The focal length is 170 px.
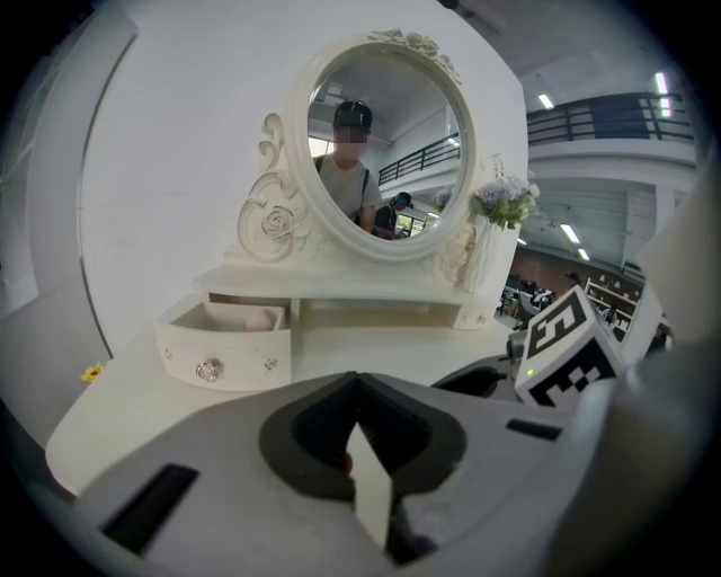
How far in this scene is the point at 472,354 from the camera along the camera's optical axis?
0.315m

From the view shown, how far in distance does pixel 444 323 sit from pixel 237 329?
481mm

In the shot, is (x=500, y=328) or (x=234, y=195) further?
(x=500, y=328)

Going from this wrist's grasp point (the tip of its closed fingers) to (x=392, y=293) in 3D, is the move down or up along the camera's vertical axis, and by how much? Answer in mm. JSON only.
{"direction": "up", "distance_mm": 44}

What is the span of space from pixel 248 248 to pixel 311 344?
231 mm

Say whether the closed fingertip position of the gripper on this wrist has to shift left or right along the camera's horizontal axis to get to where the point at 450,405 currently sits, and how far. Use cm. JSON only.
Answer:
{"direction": "right", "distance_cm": 3.0}

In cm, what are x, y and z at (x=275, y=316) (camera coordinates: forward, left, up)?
(24.4, 12.7, -4.2)

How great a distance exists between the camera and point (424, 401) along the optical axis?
0.063 meters

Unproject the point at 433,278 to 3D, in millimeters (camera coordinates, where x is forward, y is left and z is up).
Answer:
(475, -219, 28)

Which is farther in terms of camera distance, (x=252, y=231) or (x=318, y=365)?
(x=252, y=231)

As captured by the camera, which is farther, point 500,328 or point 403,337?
point 500,328

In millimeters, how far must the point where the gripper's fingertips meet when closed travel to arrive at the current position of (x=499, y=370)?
143

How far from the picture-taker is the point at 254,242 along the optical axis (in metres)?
0.307

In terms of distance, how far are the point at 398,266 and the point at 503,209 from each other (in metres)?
0.318

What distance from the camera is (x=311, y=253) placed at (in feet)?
1.174

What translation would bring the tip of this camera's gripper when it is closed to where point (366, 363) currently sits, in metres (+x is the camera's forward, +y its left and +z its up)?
(0.145, -0.005, -0.065)

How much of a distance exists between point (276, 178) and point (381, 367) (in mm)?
394

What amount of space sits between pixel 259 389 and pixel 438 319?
18.00 inches

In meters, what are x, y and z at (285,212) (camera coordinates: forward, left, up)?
(0.306, 0.145, 0.151)

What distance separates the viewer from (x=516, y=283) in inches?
155.12

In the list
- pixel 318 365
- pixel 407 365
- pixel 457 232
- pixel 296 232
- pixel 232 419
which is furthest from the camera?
pixel 457 232

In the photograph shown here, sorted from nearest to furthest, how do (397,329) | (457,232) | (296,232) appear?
(296,232), (397,329), (457,232)

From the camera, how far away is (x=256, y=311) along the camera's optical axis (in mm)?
243

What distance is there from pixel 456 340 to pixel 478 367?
22.8 cm

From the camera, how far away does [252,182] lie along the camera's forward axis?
270 millimetres

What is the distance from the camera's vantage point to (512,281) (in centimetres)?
407.0

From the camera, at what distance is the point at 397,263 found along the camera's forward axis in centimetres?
42.2
